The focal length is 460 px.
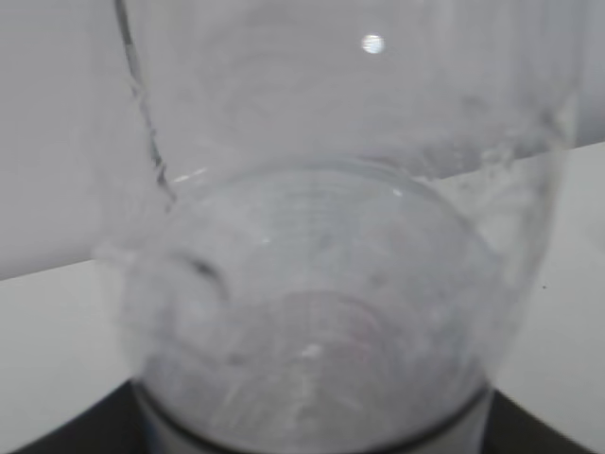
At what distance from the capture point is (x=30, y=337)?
11.67 inches

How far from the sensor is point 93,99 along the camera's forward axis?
0.333 meters

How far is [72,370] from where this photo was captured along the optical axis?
26.8 centimetres

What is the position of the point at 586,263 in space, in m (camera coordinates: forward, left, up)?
(0.318, -0.192, -0.035)

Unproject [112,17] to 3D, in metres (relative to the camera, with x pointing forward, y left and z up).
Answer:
(0.315, 0.128, 0.130)

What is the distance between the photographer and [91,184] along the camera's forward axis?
1.220 feet

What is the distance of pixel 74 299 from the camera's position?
0.329 m

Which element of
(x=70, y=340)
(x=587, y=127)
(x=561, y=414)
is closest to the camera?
(x=561, y=414)

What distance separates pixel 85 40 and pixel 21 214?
0.478ft

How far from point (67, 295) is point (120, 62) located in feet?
0.552

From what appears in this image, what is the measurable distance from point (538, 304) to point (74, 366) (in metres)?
0.278

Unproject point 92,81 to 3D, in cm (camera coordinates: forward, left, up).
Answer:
(32.9, 14.8, 9.1)

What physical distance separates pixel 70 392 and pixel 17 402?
0.089ft

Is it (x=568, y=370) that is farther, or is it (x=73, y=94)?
(x=73, y=94)

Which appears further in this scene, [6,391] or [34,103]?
[34,103]

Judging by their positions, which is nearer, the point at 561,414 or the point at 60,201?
the point at 561,414

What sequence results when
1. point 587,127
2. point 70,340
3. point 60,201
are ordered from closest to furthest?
point 70,340 → point 60,201 → point 587,127

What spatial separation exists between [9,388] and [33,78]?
0.205 metres

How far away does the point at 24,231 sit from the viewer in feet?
1.225

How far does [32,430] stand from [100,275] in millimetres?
135

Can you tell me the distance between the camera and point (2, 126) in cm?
33.6

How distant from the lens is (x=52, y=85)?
33.4 cm

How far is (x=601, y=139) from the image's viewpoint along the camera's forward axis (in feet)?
1.757
